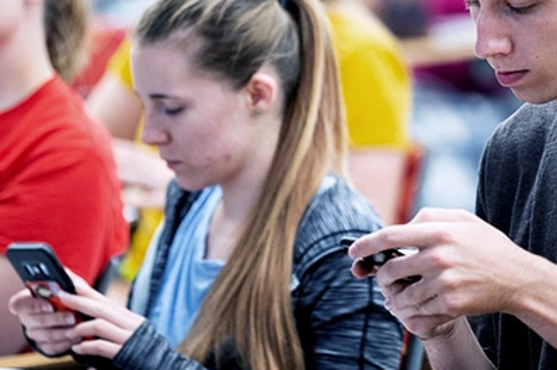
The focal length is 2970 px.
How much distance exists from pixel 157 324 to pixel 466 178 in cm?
376

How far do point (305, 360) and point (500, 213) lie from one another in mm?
399

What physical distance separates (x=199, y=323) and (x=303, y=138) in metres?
0.30

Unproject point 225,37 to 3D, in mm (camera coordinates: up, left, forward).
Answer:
(196, 71, 3933)

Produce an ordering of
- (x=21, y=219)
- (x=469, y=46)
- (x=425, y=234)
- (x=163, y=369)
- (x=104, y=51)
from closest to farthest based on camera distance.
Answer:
(x=425, y=234)
(x=163, y=369)
(x=21, y=219)
(x=104, y=51)
(x=469, y=46)

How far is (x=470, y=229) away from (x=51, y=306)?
1.10 m

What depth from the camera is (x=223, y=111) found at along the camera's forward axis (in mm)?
3923

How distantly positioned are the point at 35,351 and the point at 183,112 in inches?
16.9

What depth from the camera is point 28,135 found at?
14.5 feet

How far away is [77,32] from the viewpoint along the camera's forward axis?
498cm

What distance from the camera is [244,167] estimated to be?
3.98 metres

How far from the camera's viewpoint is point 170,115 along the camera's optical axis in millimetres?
3926

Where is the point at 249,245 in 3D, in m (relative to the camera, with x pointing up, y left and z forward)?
(-0.08, 0.04, 3.79)

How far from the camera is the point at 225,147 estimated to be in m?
3.91

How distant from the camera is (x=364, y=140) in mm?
5299

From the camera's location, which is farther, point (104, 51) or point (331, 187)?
point (104, 51)

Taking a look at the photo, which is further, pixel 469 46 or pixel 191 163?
pixel 469 46

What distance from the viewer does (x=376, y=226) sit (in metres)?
3.78

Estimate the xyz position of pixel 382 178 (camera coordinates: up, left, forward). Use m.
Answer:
(0.01, -0.17, 4.97)

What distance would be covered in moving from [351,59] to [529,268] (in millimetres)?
2653

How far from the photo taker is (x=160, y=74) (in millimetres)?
3927

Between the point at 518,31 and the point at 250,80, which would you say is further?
the point at 250,80

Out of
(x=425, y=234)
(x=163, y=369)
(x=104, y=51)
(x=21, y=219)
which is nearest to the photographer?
(x=425, y=234)
